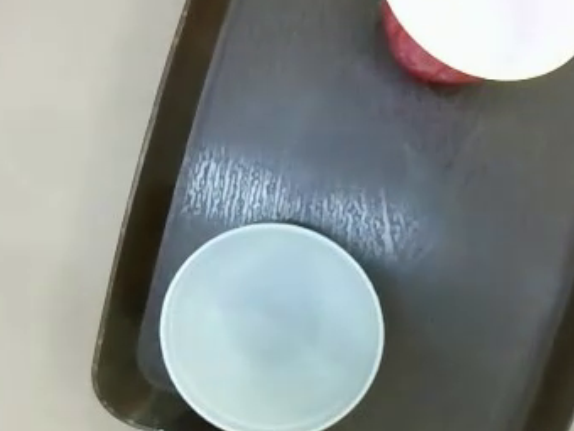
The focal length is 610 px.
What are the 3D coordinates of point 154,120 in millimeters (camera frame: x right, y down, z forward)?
(-72, -52, 327)

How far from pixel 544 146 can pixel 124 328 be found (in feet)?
0.90

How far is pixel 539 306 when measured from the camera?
0.35 meters

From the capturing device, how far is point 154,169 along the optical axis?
1.101 ft

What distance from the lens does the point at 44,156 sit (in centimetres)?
35.8

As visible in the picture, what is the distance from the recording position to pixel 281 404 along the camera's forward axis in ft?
1.07

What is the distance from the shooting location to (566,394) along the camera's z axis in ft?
1.10

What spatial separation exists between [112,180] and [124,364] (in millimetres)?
110

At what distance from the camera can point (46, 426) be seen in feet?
1.20

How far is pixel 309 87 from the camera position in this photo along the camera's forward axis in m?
0.35

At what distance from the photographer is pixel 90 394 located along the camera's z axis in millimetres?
364

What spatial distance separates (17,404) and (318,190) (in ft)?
0.79

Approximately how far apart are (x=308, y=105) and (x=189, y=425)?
199mm

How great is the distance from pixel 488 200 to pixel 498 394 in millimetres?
123

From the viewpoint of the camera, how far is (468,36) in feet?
0.78

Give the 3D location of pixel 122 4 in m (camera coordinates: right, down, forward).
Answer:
(-0.101, -0.130, 0.353)

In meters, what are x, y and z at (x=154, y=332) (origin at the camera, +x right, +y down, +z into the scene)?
(-0.080, 0.068, 0.357)

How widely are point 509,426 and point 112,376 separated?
250mm
